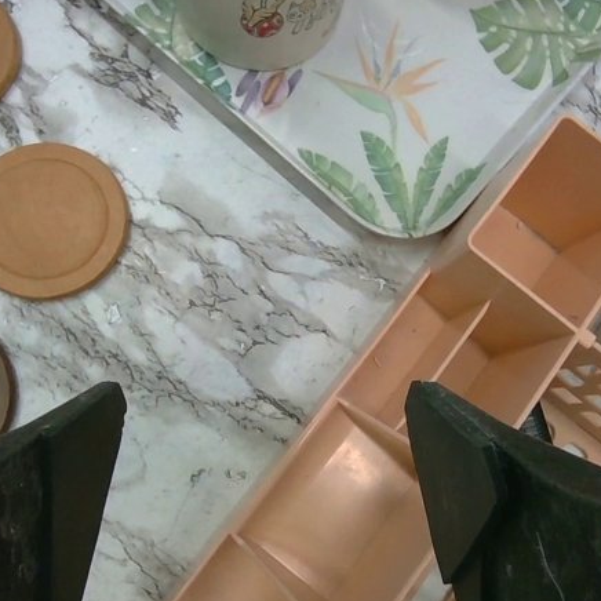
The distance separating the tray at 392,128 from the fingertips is 0.236 meters.
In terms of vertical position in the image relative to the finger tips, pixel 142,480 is further down.
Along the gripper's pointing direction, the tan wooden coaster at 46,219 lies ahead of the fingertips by 0.155 meters.
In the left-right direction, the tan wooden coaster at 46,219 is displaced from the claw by 0.125 meters left.
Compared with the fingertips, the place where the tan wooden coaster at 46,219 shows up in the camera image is higher.
